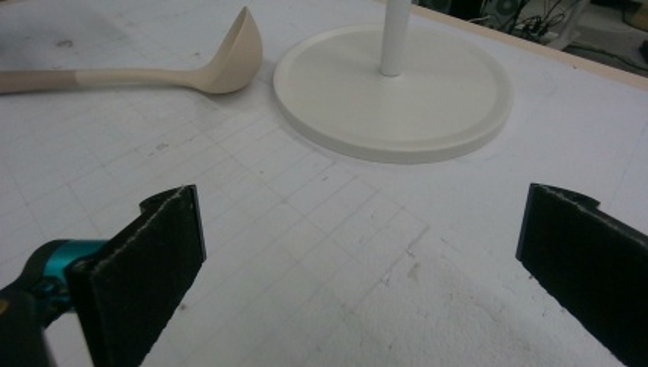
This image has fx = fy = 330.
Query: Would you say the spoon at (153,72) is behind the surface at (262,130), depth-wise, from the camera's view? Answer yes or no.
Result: Yes.
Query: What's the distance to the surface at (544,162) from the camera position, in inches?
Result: 9.0in.
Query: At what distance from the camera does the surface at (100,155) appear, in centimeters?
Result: 24.2cm.
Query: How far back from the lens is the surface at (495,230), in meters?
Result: 0.191m.
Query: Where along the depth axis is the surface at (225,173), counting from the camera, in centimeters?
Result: 22.6cm.
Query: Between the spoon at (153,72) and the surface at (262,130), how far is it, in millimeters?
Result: 132mm.
